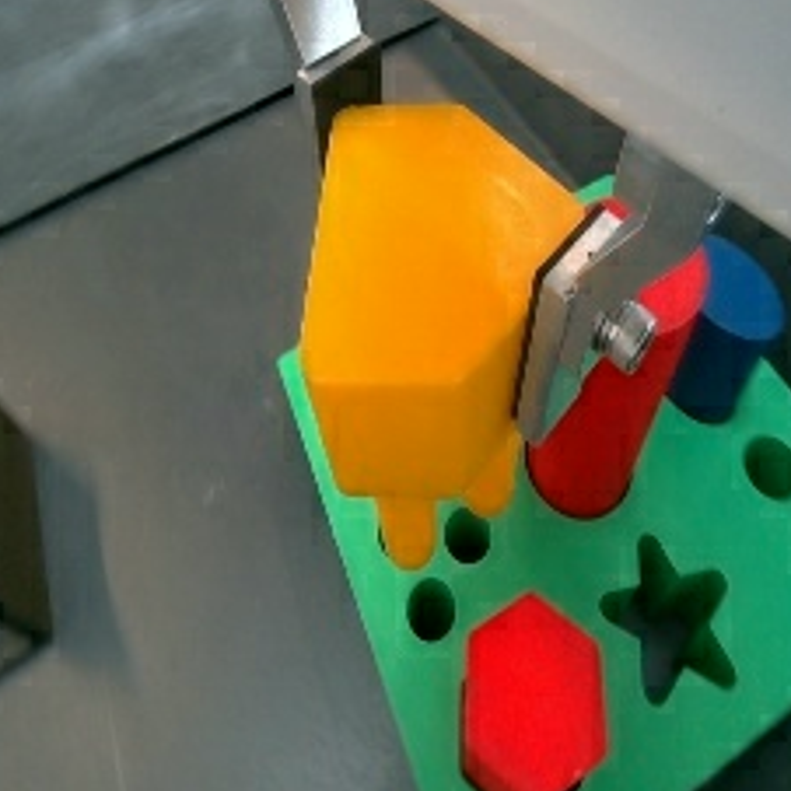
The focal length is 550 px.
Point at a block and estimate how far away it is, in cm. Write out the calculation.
Pixel: (533, 729)
Edge pixels: (463, 708), (603, 708)
Size in the image = 603 - 463 = 140 px
Actual size ≈ 4.5 cm
Distance from the camera = focal length × actual size / size in the image = 550 × 4.5 / 140 = 17.7 cm
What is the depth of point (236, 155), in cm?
46.5
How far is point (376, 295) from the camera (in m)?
0.114
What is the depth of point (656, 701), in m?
0.260
